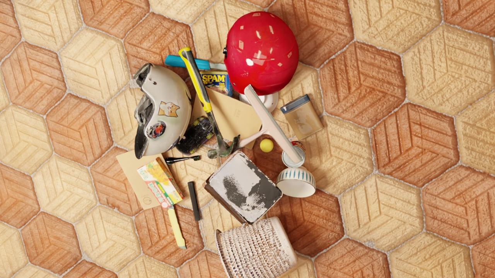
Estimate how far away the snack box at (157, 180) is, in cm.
112.4
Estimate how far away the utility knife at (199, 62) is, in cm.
107.1
